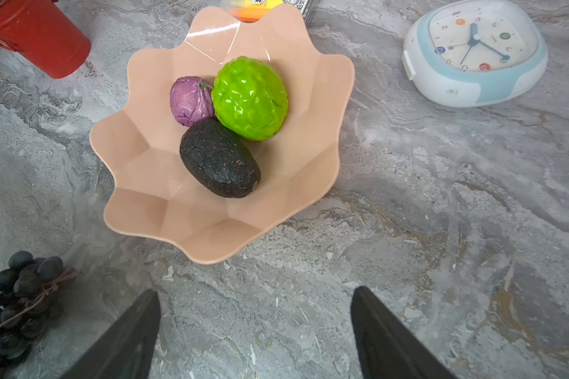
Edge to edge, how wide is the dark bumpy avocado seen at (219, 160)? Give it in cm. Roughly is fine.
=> 5 cm
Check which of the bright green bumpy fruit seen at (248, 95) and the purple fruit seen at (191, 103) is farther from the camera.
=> the purple fruit
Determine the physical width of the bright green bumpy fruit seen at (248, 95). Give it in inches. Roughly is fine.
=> 3 in
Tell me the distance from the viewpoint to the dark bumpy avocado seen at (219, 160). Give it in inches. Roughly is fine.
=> 8 in
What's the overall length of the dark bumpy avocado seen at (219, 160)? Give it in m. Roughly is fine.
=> 0.08 m
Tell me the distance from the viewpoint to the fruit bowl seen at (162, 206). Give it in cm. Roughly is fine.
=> 24 cm
